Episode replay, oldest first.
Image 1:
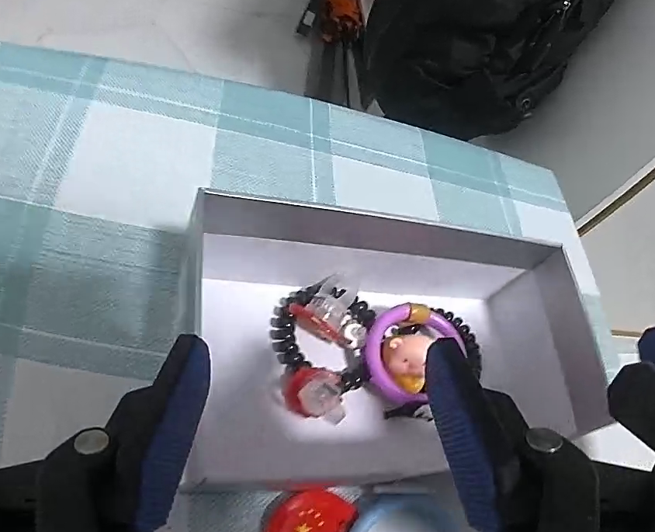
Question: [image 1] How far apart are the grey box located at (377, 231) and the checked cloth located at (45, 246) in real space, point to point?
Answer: 14.4 centimeters.

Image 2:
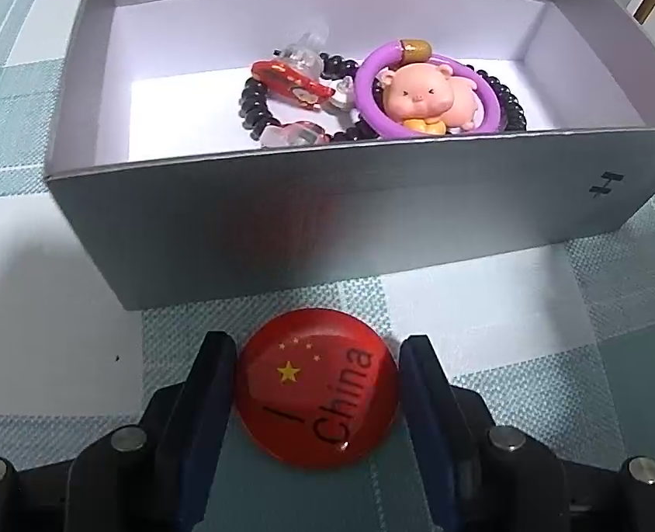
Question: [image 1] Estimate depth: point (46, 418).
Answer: 15.2 centimeters.

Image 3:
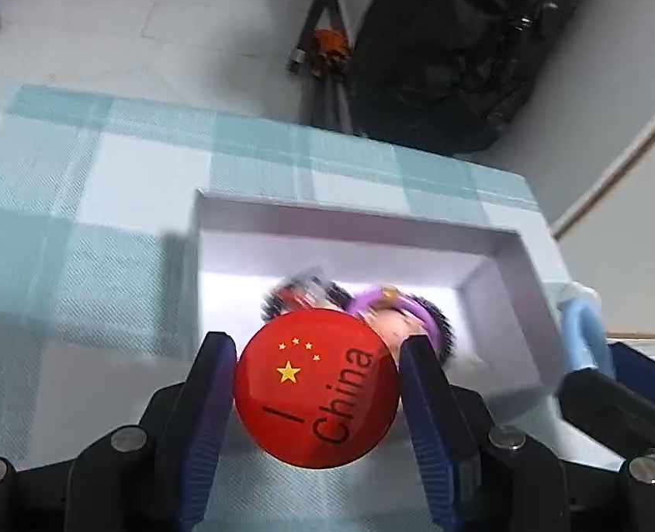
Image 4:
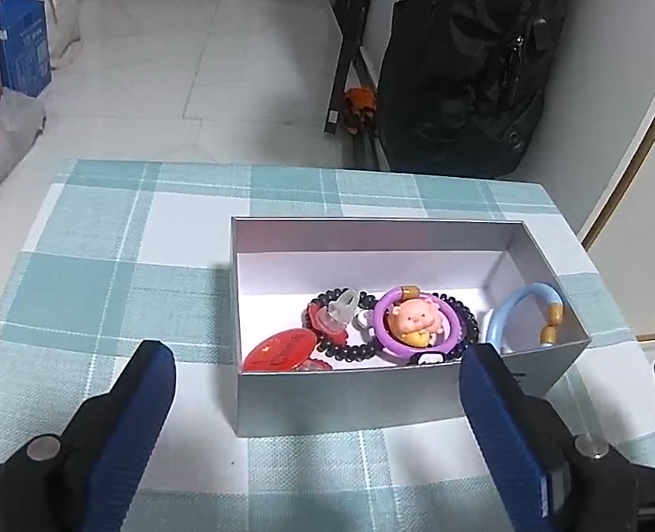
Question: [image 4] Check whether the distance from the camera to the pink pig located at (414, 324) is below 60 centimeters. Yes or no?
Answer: Yes.

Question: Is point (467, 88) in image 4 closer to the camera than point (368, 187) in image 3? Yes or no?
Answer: No.

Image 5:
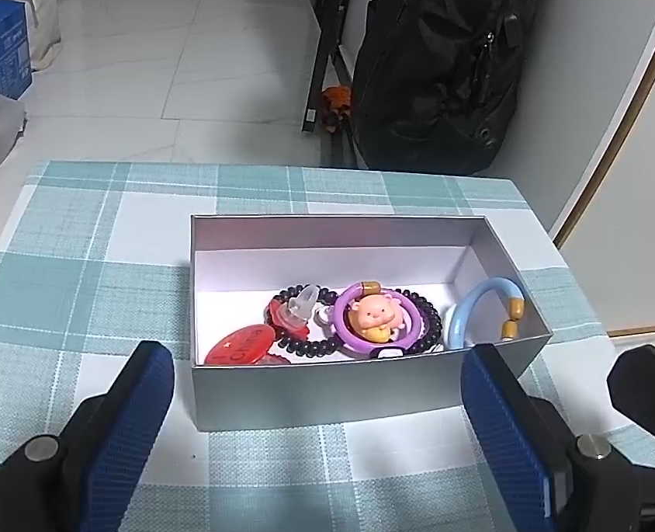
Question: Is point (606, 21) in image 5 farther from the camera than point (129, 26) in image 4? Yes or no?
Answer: No.

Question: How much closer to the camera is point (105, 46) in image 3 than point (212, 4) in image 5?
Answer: 94.1 centimeters.

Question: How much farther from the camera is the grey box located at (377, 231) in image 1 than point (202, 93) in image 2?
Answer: 2.9 centimeters.

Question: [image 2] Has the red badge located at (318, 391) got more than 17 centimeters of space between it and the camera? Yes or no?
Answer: No.

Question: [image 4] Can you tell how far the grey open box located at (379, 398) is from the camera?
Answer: 21.5 centimeters.

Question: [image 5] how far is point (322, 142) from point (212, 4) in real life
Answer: 120.5 centimeters.

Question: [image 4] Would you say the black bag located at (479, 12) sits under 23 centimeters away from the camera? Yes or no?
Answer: No.

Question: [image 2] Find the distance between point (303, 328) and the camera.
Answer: 12.0 centimeters.

